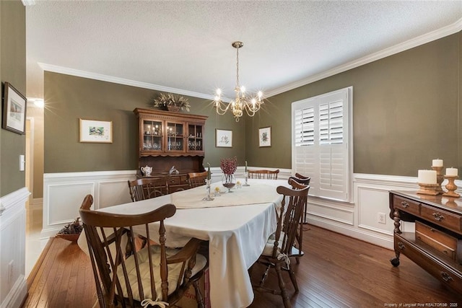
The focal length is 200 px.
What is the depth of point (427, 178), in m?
2.001
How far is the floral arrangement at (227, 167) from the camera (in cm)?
232.4
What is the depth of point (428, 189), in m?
1.998
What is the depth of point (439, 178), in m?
2.012
